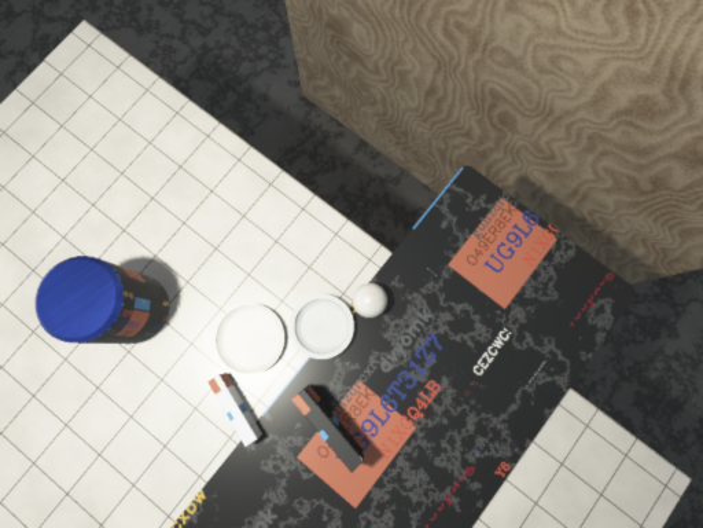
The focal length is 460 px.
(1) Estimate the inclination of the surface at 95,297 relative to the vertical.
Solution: Approx. 90°
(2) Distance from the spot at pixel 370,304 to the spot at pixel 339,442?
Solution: Approx. 0.131m
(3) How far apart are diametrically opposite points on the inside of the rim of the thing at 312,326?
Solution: Approx. 0.057m
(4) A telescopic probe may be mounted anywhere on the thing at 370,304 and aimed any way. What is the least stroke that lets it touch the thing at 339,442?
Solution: Approx. 0.088m
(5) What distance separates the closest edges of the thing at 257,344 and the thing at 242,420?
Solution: Approx. 0.007m
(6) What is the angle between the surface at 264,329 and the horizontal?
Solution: Approx. 0°
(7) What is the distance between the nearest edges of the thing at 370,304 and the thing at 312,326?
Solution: Approx. 0.006m
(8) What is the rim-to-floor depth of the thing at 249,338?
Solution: Approx. 0.009m
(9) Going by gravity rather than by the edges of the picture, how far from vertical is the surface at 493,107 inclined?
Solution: Approx. 0°
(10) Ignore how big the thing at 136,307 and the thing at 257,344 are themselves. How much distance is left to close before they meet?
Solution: Approx. 0.055m
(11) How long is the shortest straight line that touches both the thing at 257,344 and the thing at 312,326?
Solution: Approx. 0.006m
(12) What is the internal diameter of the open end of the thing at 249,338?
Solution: Approx. 0.069m
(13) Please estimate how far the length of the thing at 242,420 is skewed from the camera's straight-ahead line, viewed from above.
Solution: Approx. 34°
